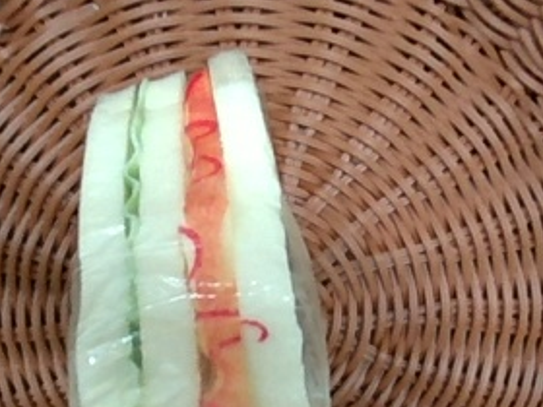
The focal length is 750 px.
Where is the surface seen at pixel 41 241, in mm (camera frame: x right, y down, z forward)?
(-72, 12, 238)

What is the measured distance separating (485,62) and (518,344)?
0.09 m

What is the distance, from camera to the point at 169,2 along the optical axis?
0.23 meters

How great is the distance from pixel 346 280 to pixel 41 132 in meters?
0.10

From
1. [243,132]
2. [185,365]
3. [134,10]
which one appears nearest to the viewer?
[185,365]

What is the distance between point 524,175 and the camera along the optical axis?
233 mm

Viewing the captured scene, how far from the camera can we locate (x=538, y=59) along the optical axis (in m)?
0.22

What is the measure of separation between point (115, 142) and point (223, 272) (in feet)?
0.17

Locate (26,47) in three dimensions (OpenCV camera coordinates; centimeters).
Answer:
(-7.3, -4.6, 23.3)

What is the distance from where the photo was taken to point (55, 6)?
0.23 meters

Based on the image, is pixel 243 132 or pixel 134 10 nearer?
pixel 243 132

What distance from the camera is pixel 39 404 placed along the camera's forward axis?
0.790 ft

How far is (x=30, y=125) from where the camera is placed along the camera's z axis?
23.5 centimetres

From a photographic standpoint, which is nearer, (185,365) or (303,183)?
(185,365)

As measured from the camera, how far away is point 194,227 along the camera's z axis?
0.557 ft

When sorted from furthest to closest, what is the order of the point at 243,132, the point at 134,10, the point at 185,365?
the point at 134,10, the point at 243,132, the point at 185,365

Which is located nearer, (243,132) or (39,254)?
(243,132)

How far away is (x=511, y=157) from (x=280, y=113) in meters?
0.07

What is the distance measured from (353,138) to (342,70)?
0.81 inches

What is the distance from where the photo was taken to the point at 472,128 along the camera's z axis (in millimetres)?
231

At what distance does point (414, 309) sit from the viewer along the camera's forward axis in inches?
9.27

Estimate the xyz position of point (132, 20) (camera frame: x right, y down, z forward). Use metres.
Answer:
(-0.041, -0.053, 0.232)

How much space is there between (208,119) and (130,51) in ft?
0.19
